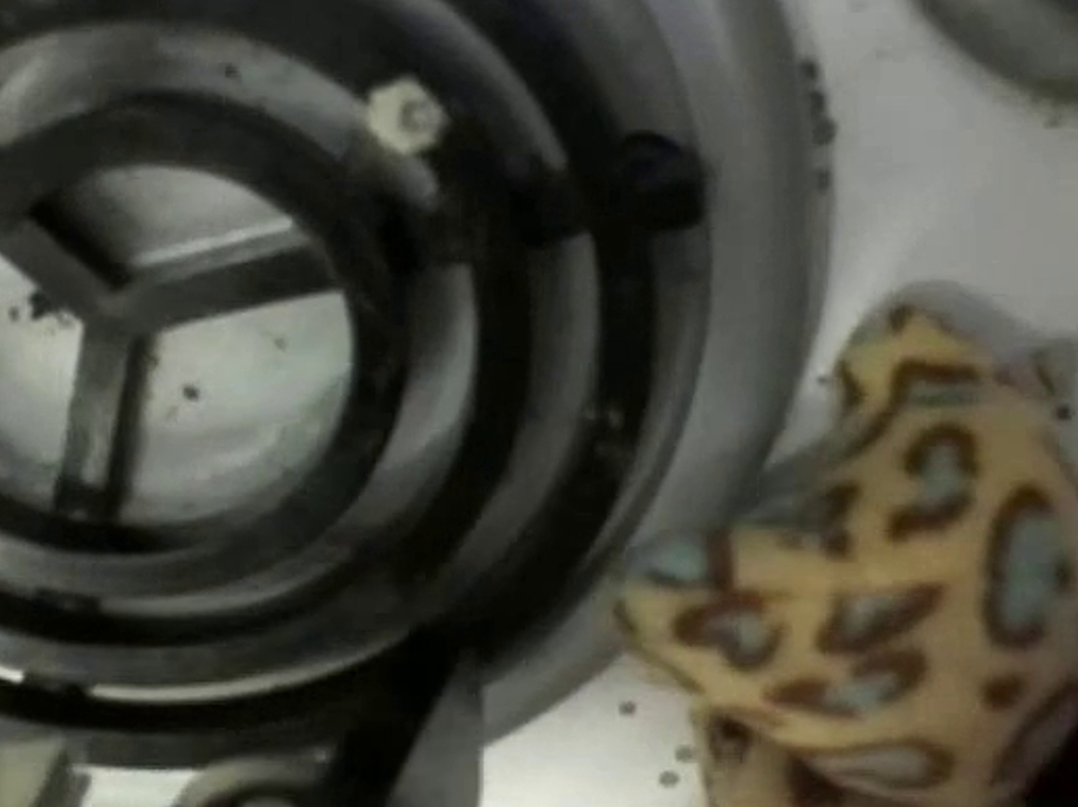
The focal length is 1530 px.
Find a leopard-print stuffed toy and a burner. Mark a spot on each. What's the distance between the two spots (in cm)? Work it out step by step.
Leopard-print stuffed toy: pixel (876, 630), depth ~ 13.7 cm
Burner: pixel (51, 113), depth ~ 14.6 cm
Gap across the image ~ 9.1 cm
Depth gap = 14.6 - 13.7 = 0.9 cm
Straight-line distance = sqrt(gap across the image**2 + depth gap**2) = sqrt(9.1**2 + 0.9**2) = 9.1 cm
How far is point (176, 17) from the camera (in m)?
0.14
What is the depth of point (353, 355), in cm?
15.2
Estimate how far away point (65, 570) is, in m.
0.17
